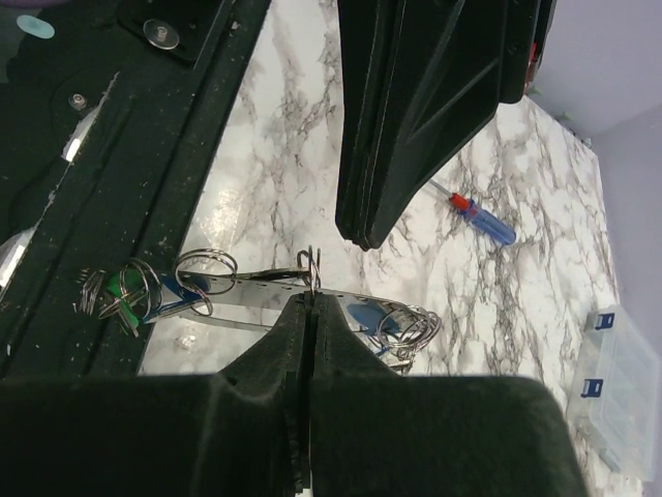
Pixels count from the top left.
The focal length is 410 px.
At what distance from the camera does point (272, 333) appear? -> 0.102 metres
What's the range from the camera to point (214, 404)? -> 0.036 metres
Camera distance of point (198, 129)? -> 0.369 metres
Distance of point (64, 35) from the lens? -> 0.314 metres
